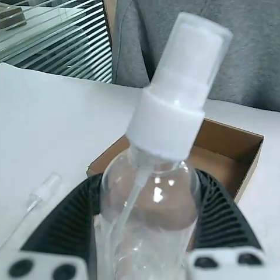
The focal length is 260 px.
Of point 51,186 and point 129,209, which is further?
point 51,186

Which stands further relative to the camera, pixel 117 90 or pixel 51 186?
pixel 117 90

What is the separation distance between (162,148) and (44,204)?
286 mm

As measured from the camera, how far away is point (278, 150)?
1.209 ft

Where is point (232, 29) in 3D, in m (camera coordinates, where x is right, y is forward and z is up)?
(0.143, 0.400, 0.171)

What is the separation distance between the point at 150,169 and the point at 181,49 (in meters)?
0.047

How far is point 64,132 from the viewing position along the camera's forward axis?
0.451 m

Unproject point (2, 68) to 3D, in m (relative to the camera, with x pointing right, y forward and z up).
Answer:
(-0.333, 0.662, 0.174)

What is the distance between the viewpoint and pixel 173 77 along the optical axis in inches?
3.53

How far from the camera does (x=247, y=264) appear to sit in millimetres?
73

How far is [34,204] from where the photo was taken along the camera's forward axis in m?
0.339

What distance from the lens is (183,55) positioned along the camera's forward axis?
0.087m

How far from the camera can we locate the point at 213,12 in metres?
0.395

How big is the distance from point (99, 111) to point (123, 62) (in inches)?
4.88

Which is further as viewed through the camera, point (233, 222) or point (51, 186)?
point (51, 186)

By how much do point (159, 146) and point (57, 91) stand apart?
0.504m

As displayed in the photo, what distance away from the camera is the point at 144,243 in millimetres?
120
